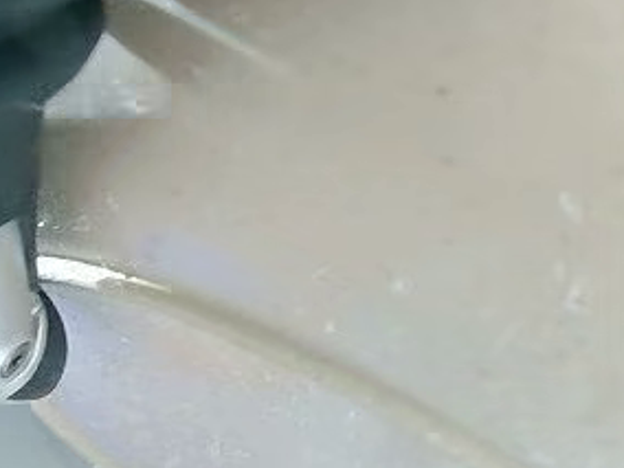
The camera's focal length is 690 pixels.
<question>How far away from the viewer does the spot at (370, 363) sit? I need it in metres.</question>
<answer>0.080 m</answer>
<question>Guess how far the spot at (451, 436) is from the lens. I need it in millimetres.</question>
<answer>82 mm</answer>
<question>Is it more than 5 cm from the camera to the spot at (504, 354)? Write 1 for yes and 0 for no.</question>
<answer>1</answer>
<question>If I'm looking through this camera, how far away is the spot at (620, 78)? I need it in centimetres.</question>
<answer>6.5 cm</answer>
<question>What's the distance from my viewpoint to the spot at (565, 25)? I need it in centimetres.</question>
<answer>6.5 cm</answer>
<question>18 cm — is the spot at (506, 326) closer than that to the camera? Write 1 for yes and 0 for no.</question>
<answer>1</answer>
